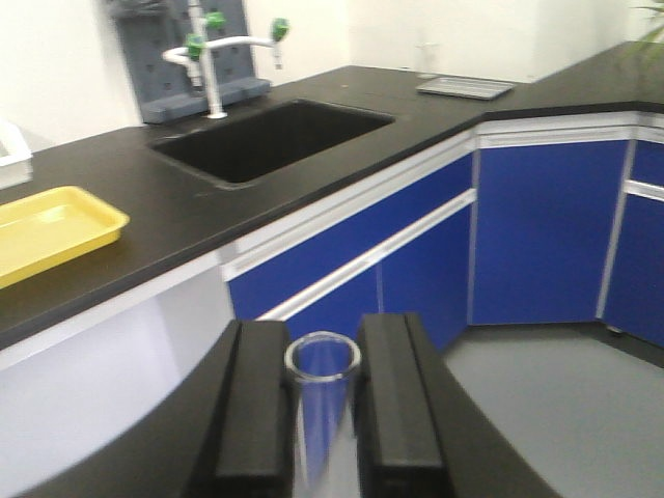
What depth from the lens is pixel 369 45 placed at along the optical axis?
5.976ft

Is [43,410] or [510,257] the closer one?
[43,410]

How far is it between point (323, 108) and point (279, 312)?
69.9cm

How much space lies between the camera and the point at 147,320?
116.0cm

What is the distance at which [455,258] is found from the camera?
142.8 cm

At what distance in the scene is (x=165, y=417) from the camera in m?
0.081

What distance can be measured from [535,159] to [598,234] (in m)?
0.307

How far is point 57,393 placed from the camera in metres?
1.077

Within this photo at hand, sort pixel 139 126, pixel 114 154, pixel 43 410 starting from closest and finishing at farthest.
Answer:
pixel 43 410
pixel 114 154
pixel 139 126

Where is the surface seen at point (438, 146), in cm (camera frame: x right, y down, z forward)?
(27.3, -18.8, 120.4)

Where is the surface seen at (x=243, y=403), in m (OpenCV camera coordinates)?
(-0.014, 0.032, 0.094)

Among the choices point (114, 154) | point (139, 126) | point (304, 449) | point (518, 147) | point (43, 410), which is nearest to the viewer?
point (304, 449)

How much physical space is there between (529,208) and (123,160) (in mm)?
1050

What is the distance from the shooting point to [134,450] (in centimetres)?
7.2

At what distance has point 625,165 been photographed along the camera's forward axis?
133.2 centimetres

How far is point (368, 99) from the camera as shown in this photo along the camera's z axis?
4.817 ft

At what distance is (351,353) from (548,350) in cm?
169.0

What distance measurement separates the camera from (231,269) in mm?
887

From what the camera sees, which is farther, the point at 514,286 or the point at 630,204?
the point at 514,286

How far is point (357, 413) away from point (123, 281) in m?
0.698

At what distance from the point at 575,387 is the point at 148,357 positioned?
1.171m

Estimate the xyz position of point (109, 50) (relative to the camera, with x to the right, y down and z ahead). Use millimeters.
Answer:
(-554, -459, 1340)
